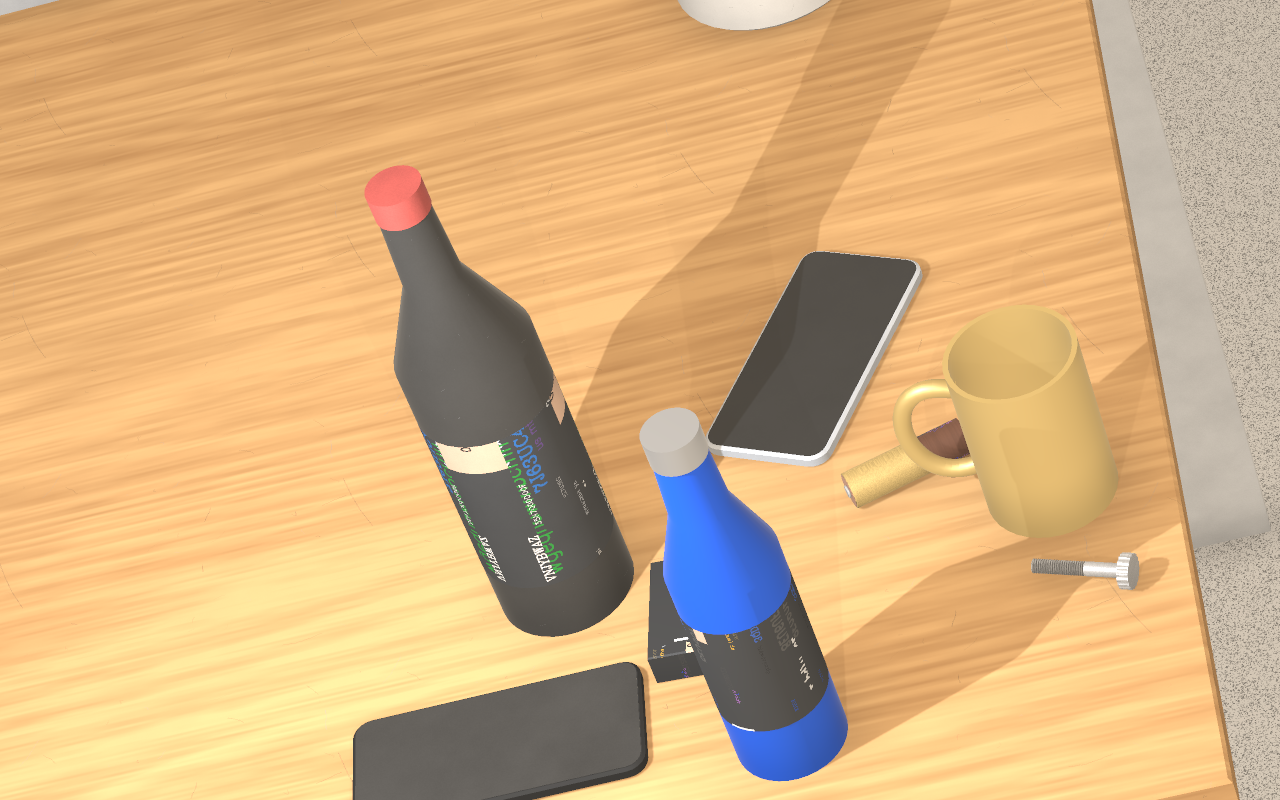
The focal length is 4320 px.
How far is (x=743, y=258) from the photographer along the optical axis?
8.231ft

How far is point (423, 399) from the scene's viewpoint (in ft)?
7.283

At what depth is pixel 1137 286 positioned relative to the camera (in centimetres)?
239.8

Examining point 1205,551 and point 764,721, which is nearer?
point 764,721

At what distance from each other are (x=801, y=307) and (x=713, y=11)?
0.904 ft

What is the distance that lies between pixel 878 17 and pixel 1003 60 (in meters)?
0.099

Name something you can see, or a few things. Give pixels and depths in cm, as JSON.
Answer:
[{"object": "bolt", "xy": [1094, 569], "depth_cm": 224.0}, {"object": "mug", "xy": [1021, 421], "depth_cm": 222.3}]

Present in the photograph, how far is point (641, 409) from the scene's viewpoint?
2443mm

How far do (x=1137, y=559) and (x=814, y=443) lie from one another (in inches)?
8.53

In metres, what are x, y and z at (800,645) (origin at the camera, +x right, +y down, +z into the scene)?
(0.080, 0.123, 2.165)

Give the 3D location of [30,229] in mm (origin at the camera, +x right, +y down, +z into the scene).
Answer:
(-384, -107, 2721)

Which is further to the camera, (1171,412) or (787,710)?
(1171,412)

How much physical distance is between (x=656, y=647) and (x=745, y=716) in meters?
0.110

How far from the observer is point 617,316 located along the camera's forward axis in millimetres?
2504

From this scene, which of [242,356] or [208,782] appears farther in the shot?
[242,356]

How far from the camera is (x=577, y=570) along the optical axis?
230.6 centimetres

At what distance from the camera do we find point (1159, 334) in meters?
3.137

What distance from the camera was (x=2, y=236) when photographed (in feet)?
8.937
